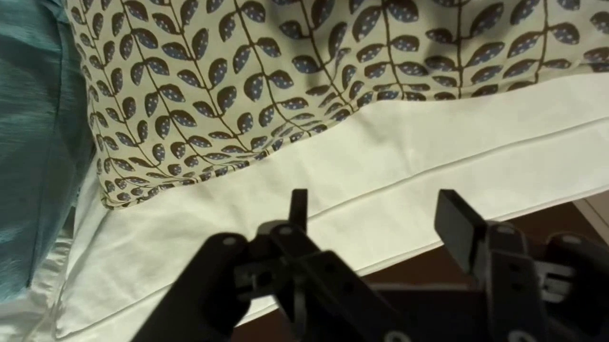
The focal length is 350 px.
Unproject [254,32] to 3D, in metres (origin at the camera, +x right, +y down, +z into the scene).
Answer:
(-0.034, -0.089, 0.222)

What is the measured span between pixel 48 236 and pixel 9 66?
20.8 centimetres

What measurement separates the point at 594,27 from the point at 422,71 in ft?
0.312

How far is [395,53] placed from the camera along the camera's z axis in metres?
0.213

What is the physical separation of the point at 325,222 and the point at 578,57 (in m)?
0.281

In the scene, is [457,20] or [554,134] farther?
[554,134]

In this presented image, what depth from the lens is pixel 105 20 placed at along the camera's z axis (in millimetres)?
264

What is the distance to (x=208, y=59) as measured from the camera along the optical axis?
24.1cm

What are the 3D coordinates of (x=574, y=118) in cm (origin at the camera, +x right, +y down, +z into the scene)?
(26.5, -5.4, 34.6)

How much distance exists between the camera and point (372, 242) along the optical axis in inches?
17.16

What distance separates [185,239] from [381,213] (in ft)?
0.769

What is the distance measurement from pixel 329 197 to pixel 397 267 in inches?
5.83

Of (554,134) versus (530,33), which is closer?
(530,33)

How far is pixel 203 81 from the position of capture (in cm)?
25.0

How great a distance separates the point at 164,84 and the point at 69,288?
0.325 meters

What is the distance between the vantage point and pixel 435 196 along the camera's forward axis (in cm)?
39.7

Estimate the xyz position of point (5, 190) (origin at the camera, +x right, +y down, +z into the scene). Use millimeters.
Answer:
(-301, 18, 350)

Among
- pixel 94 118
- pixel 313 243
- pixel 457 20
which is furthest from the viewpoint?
pixel 94 118

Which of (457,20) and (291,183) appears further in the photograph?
(291,183)

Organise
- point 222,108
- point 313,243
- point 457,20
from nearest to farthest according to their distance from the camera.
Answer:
point 313,243 → point 457,20 → point 222,108

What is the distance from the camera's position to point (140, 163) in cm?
30.1

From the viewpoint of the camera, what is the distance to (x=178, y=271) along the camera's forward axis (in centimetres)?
41.4

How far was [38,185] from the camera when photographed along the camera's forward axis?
0.366m
